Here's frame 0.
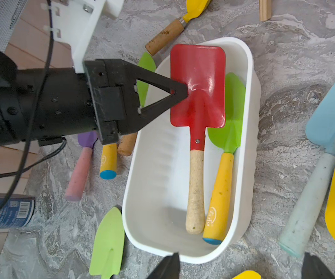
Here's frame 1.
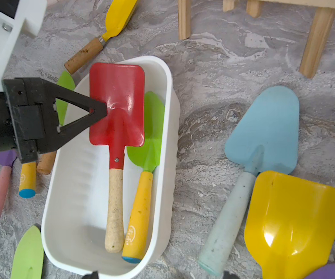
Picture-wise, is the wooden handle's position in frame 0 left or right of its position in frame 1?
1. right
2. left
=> 1.
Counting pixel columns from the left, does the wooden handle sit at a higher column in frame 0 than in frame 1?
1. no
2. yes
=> 2.
